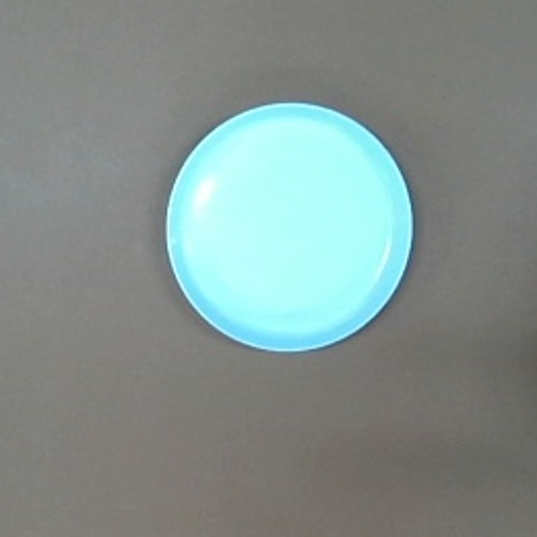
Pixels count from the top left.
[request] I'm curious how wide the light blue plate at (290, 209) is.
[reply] about 7.3 inches
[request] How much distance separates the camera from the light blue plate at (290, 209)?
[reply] about 24.2 inches
